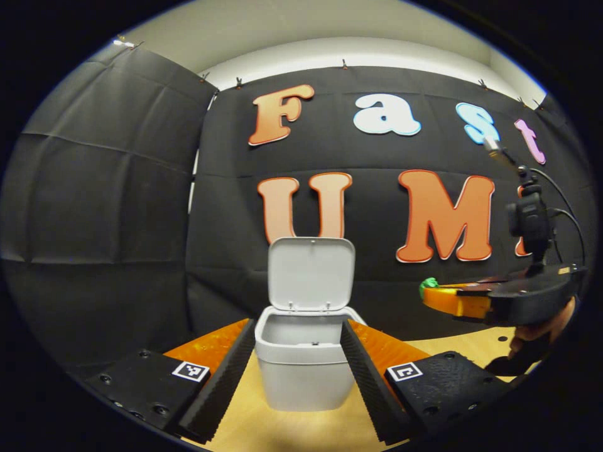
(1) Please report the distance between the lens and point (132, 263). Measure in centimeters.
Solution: About 49.6 cm
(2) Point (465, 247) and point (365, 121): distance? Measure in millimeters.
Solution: About 641 mm
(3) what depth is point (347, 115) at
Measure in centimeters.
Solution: About 68.6 cm
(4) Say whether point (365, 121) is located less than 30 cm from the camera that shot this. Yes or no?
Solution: No
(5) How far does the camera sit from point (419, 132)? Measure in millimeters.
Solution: About 587 mm
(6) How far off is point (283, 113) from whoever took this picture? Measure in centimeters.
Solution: About 77.5 cm
